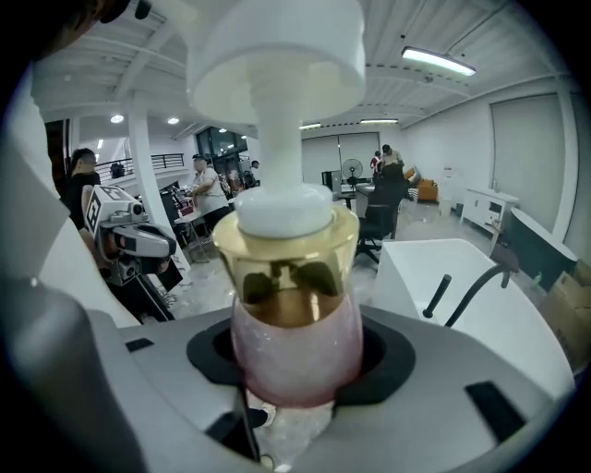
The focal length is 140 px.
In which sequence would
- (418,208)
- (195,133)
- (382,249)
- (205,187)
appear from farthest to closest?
(195,133) > (418,208) > (205,187) > (382,249)

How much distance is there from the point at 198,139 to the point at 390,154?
30.649ft

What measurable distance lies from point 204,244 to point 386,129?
7.108 metres

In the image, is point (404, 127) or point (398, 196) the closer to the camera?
point (398, 196)

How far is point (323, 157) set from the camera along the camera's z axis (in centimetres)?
536.0

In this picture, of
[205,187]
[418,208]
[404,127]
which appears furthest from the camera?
[404,127]

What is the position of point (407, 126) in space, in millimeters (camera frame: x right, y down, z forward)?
(3968, -3993, 3456)

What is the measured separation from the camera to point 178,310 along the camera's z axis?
1176 mm

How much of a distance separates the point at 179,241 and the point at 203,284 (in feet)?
3.309

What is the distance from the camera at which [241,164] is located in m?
6.181

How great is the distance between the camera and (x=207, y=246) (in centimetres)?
243.7

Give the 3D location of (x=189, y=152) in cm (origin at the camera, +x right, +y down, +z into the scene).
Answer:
(-617.2, -477.1, 607.7)

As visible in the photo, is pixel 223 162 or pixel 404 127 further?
pixel 223 162

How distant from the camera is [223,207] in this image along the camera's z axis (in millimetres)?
1948

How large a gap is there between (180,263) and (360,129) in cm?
677.0

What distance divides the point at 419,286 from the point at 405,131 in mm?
6337

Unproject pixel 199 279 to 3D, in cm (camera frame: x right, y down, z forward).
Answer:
(-140.4, 61.2, 169.4)

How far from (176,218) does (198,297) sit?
146.5 centimetres

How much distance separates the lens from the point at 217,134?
228.60 inches

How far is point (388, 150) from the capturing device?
2.620 metres

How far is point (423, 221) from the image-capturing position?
222.1 cm

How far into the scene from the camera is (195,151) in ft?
19.860

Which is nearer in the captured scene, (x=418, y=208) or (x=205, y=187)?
(x=205, y=187)
